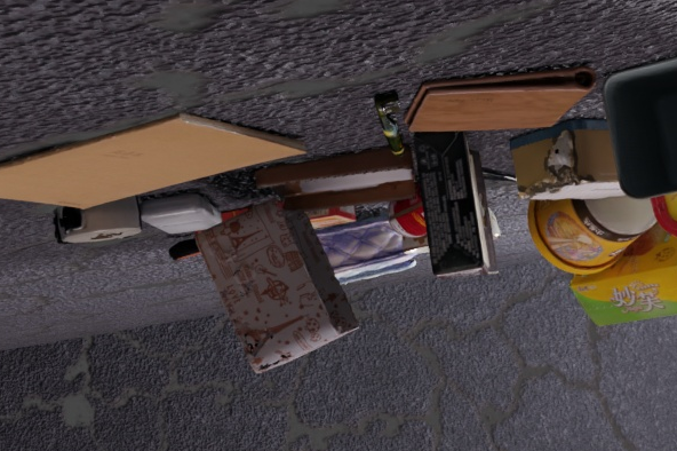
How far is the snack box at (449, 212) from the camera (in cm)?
87.1
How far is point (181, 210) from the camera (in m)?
0.955
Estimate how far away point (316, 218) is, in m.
1.078
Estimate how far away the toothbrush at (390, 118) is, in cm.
75.8
